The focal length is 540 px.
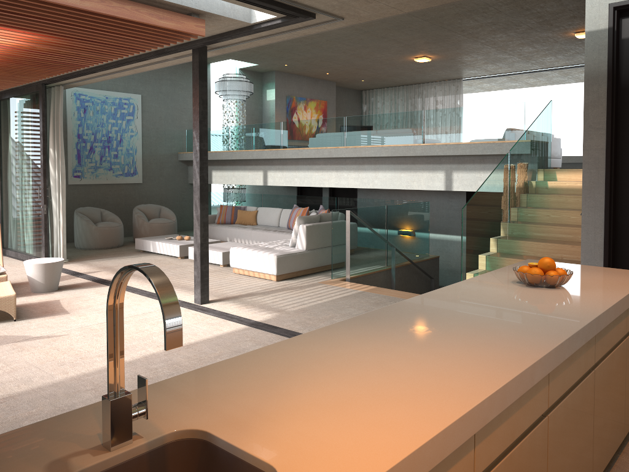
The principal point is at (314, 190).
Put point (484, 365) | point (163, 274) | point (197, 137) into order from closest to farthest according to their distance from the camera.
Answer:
point (163, 274), point (484, 365), point (197, 137)

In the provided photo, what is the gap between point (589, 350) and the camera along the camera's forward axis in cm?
238

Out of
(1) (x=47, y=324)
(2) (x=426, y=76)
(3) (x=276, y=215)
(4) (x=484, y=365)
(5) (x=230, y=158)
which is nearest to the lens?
(4) (x=484, y=365)

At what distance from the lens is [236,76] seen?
1395 cm

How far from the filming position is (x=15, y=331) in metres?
5.26

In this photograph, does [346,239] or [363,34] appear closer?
[346,239]

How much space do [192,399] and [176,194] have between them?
12.3 m

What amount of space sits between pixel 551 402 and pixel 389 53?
11596 mm

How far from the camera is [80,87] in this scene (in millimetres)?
11580

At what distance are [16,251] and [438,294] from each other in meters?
8.95

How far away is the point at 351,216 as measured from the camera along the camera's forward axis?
796 cm

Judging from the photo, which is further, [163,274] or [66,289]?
[66,289]

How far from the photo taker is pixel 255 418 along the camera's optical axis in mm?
1417

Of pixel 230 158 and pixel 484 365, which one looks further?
pixel 230 158

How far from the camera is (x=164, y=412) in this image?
4.77ft

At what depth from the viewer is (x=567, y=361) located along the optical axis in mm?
2155

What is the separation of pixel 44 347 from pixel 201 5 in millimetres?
3312

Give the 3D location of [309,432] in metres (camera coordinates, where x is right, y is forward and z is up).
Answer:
(-0.01, 1.34, -0.60)

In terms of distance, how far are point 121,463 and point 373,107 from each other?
58.4 feet

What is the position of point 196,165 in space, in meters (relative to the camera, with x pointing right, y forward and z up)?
(-1.34, 6.18, 0.29)

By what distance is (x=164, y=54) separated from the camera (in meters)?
6.40

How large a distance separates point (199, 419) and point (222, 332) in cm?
395

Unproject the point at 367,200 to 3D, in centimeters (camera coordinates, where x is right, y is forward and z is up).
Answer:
(103, 1064, -20)
